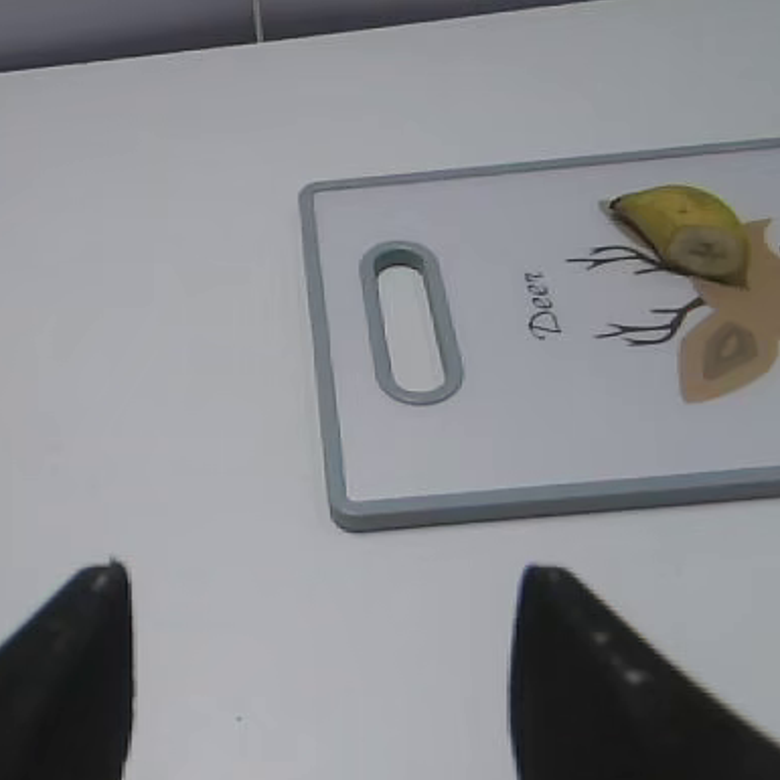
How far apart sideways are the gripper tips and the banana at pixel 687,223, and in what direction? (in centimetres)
18.0 to the right

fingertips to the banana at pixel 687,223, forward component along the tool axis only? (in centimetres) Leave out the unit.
37.5

